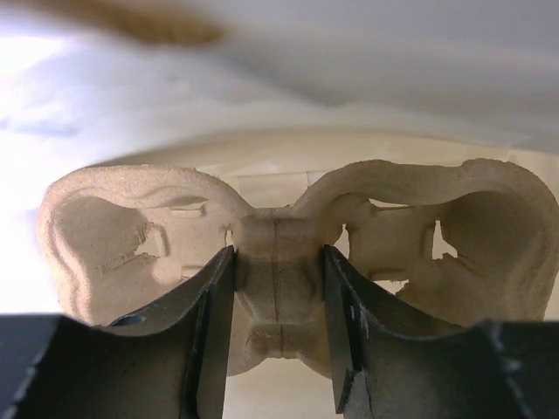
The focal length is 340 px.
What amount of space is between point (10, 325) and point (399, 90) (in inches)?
10.26

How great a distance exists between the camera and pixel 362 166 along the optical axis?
0.417ft

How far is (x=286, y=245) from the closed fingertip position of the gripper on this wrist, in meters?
0.01

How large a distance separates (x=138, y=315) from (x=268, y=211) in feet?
0.23

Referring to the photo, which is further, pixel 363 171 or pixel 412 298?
pixel 412 298

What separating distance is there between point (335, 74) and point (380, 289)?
205 millimetres

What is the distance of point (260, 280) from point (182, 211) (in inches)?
2.52

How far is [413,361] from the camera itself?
48mm

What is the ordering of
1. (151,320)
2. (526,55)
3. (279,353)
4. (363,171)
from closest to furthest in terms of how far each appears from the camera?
(151,320)
(363,171)
(279,353)
(526,55)

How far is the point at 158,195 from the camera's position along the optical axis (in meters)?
0.14

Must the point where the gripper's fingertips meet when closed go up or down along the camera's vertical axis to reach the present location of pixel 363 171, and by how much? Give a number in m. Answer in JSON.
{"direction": "up", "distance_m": 0.033}

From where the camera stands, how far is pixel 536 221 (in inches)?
5.14

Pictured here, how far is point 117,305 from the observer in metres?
0.17

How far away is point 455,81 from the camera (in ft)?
0.77

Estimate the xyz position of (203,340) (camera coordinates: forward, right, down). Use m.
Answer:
(0.081, -0.019, 0.031)

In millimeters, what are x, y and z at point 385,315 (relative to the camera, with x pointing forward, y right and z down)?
(76, 23, 23)

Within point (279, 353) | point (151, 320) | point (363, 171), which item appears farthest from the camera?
point (279, 353)

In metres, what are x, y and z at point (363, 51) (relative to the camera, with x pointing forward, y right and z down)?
(0.248, 0.058, -0.116)

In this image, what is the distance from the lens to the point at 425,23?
0.753ft

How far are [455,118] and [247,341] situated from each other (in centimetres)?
20.5

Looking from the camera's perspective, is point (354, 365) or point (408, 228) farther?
point (408, 228)

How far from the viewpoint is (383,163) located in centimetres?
12.6

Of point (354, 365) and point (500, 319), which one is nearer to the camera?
point (354, 365)

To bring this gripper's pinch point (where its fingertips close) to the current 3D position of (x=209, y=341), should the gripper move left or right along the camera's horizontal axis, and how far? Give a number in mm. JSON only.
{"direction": "left", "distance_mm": 18}

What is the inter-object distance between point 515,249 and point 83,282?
0.628 ft

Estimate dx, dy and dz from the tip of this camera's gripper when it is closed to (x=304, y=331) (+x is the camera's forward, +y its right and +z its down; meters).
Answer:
(0.004, 0.010, 0.035)

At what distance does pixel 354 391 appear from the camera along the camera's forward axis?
8.1cm
